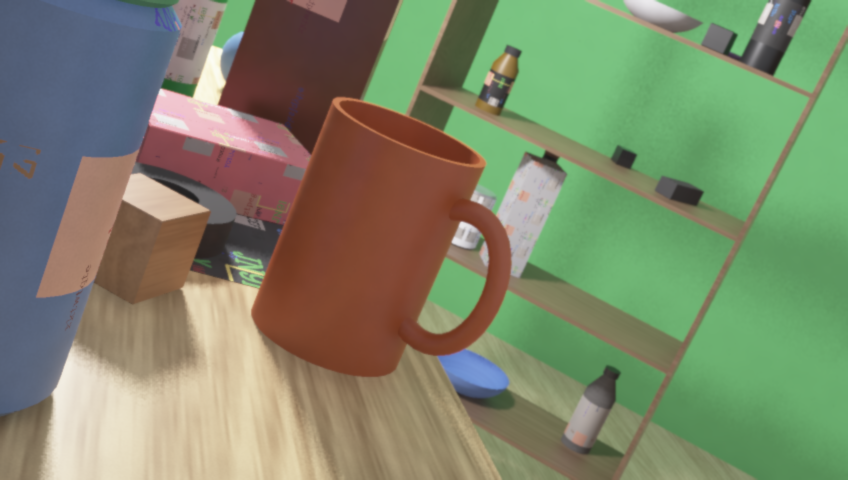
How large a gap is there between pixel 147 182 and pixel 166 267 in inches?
1.64

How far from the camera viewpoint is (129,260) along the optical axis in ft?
1.44

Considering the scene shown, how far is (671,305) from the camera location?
9.795 ft

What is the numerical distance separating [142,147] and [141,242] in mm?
143

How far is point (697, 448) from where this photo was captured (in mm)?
2993

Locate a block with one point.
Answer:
(151, 241)

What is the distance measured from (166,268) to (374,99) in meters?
2.82

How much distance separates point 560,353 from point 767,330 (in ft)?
1.92

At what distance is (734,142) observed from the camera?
9.427 feet

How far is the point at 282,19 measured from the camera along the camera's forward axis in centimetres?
67.8

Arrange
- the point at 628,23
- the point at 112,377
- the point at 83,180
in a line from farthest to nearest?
the point at 628,23, the point at 112,377, the point at 83,180

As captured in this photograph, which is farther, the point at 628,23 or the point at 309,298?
the point at 628,23

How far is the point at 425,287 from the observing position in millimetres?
469

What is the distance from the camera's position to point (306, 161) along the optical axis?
0.62m

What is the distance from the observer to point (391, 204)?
17.29 inches

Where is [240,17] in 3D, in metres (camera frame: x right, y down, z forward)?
(-0.581, -0.704, 3.372)

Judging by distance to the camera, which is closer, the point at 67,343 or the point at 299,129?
the point at 67,343

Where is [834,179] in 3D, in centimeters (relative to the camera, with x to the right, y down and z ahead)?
(107.6, -15.9, 279.3)
